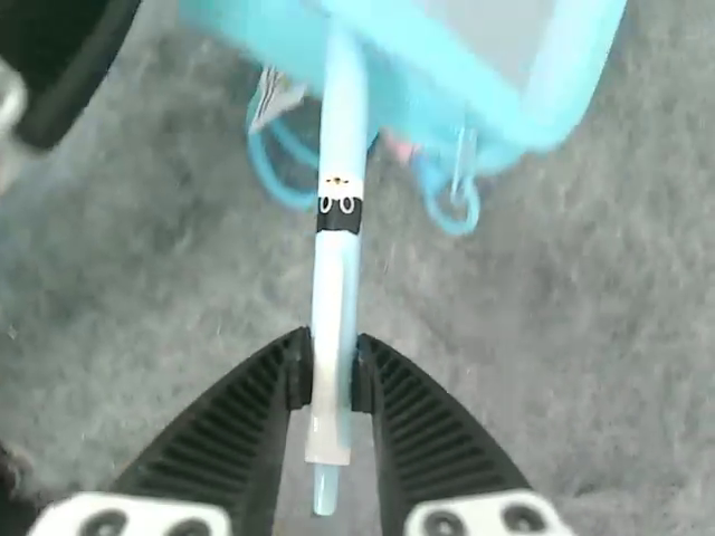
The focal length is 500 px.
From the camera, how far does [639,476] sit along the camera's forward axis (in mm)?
257

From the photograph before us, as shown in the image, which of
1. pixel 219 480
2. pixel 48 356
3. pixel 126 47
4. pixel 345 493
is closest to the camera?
pixel 219 480

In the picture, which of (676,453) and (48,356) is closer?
(48,356)

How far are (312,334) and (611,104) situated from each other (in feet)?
0.533

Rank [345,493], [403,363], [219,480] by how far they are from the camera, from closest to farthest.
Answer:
1. [219,480]
2. [403,363]
3. [345,493]

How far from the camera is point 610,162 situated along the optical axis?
0.703 ft

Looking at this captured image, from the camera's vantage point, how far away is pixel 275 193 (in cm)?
21.0

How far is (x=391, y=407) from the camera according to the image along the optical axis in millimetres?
104

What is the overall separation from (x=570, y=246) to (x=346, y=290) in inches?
5.33

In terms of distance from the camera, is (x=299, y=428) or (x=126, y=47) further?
(x=299, y=428)

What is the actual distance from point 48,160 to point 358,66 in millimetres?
148

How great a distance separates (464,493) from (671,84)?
0.200 m

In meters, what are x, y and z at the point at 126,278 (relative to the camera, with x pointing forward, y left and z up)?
(0.218, 0.104, -0.004)

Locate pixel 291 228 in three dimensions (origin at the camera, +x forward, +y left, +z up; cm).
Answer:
(21.5, 3.3, 1.7)

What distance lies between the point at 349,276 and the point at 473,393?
0.451ft

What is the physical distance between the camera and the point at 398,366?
11.8 centimetres

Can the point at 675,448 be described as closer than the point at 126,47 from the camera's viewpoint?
No

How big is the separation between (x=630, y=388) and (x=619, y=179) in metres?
0.101

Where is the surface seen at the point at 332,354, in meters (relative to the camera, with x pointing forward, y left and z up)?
(0.128, 0.009, -0.022)

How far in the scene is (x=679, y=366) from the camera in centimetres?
24.2

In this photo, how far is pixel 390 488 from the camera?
86mm

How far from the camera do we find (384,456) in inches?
3.63

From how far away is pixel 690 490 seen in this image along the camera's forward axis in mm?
261
